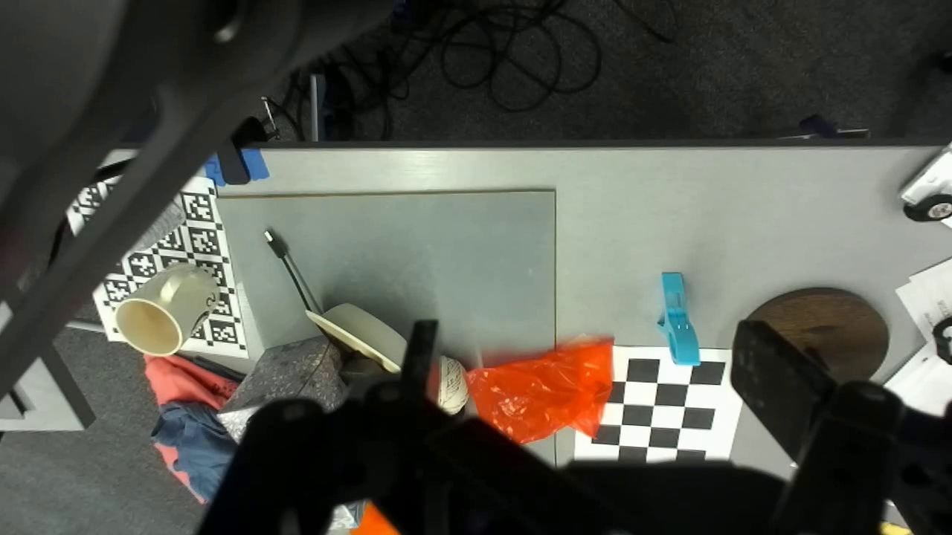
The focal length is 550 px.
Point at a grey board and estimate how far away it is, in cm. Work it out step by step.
Position in the image: (428, 255)
Edge pixels: (244, 284), (554, 278)
Apparent size = sqrt((554 - 244)^2 + (284 - 278)^2) = 310 px
Real size ≈ 41.9 cm
Distance from the camera = focal length * real size / apparent size = 550 * 41.9 / 310 = 74.3 cm
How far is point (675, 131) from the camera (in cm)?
131.7
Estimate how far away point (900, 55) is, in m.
1.187
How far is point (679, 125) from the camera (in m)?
1.308
